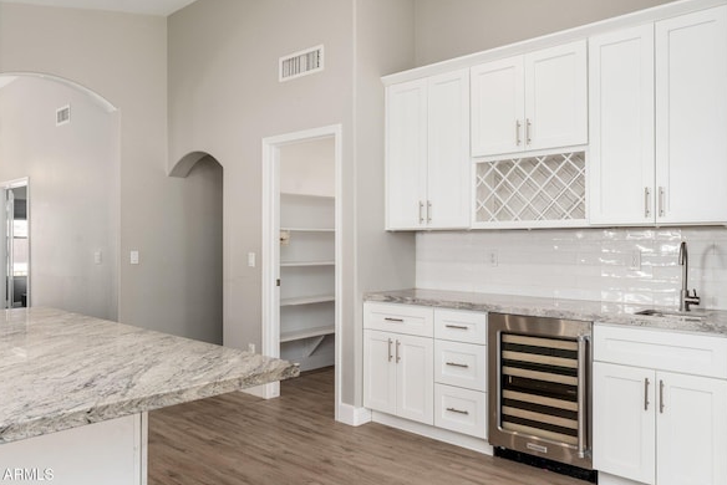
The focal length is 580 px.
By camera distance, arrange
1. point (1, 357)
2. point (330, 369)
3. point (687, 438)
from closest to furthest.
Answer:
point (1, 357) < point (687, 438) < point (330, 369)

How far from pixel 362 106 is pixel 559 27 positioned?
1.41 metres

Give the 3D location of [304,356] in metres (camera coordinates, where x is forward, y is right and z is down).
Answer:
(5.80, -0.59, 1.14)

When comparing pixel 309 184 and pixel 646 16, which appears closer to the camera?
pixel 646 16

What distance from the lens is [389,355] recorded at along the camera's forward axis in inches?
157

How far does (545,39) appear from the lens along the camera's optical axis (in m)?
3.40

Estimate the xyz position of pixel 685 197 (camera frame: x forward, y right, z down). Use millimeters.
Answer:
(2959, 1649, -233)

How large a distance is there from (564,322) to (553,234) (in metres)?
0.84

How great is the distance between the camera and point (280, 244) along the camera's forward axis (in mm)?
5472

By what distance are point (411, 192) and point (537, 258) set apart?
38.9 inches

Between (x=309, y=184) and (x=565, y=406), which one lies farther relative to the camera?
(x=309, y=184)

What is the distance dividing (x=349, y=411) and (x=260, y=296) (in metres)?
1.27

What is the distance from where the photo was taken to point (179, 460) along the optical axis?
11.3ft

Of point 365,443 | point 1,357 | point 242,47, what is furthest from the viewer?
point 242,47

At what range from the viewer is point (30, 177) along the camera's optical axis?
288 inches

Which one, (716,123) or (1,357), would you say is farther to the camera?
(716,123)

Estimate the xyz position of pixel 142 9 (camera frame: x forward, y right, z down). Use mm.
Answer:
(5448, -2101, -2219)

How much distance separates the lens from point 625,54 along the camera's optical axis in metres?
3.14

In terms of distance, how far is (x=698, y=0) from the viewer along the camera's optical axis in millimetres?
2859

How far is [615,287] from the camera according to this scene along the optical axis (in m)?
3.49

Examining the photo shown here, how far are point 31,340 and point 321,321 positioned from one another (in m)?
3.82

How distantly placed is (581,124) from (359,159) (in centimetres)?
152

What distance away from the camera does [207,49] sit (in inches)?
210
